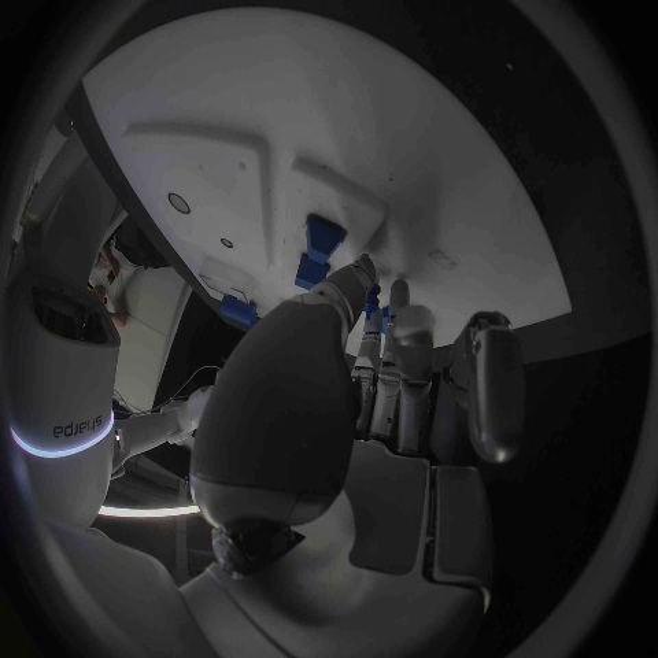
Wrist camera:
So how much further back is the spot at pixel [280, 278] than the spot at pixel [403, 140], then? ~14.3 cm.
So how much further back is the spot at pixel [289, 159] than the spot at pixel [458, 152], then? ~2.7 cm.
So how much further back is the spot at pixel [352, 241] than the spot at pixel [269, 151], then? ~3.2 cm.
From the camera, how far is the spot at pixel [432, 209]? ~8.1 cm.
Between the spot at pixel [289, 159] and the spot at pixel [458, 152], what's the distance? ~7.9 cm.
